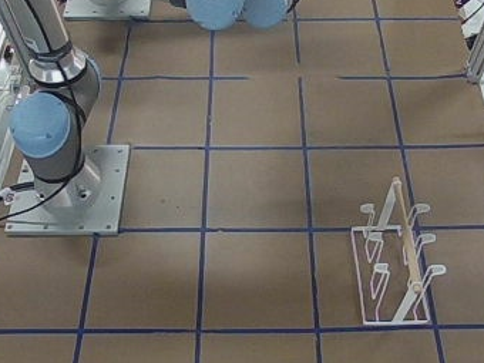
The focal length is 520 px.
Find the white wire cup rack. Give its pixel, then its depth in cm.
(392, 286), 110.5 cm
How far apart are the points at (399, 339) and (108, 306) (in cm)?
59.9
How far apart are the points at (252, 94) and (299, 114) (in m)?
0.143
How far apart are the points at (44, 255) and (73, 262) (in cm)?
6.7
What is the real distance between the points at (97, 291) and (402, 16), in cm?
118.5
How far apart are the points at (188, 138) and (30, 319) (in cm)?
56.9
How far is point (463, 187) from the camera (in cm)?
123.0
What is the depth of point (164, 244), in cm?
116.1
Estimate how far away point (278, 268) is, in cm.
113.3
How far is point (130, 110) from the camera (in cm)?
135.8
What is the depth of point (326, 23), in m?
1.523
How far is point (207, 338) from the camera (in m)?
1.052
